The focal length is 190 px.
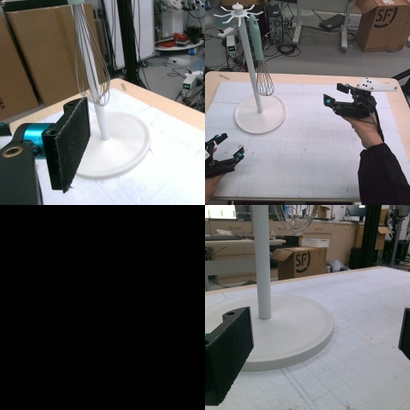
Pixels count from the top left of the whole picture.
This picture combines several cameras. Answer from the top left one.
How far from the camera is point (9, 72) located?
74.34 inches

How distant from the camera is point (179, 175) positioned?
32.5 cm

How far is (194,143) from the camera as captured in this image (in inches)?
15.03

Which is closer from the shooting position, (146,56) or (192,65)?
(192,65)

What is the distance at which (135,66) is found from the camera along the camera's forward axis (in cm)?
152.7

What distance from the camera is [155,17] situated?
2901 mm

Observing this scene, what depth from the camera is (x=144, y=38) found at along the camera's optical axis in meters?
2.457

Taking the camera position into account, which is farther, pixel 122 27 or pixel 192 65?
pixel 192 65

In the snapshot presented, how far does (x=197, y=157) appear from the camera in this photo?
13.74 inches

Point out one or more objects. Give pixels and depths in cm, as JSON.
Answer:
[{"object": "whisk", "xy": [92, 72], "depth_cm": 34.9}]

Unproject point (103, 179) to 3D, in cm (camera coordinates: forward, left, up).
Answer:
(35.8, -0.2, -14.8)

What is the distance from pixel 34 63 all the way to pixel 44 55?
12.5 cm

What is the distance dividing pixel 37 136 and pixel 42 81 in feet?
6.524

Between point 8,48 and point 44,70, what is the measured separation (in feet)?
1.153

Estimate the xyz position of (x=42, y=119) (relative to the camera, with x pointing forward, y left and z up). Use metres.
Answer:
(0.591, 0.175, -0.050)

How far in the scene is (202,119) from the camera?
1.522 ft

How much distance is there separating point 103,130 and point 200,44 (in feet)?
9.744

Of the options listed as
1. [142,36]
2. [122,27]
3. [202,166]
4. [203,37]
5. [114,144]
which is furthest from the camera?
[203,37]
